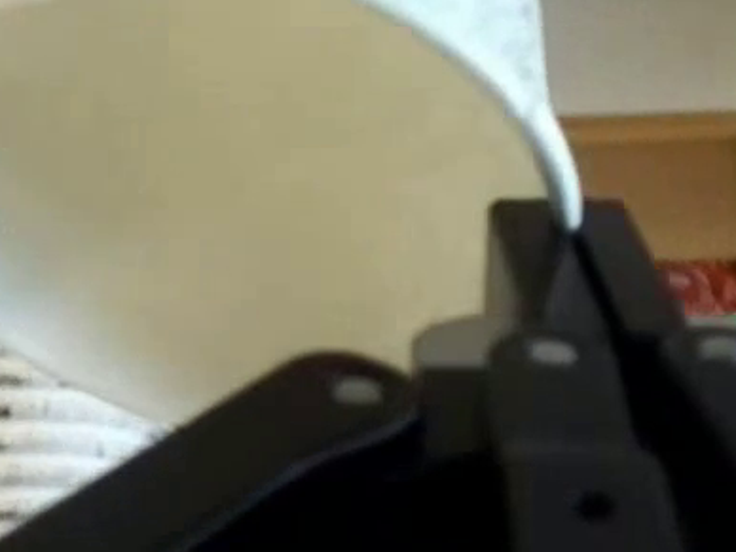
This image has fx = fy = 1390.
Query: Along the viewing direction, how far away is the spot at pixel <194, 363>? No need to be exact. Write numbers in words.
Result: eighteen centimetres
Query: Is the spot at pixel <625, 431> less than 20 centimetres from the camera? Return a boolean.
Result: true
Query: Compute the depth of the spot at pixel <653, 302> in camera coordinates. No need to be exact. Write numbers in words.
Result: fourteen centimetres
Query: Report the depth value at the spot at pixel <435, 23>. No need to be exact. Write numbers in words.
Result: fourteen centimetres
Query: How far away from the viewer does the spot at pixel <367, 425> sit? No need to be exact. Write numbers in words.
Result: twelve centimetres
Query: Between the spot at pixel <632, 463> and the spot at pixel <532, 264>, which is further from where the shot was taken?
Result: the spot at pixel <532, 264>
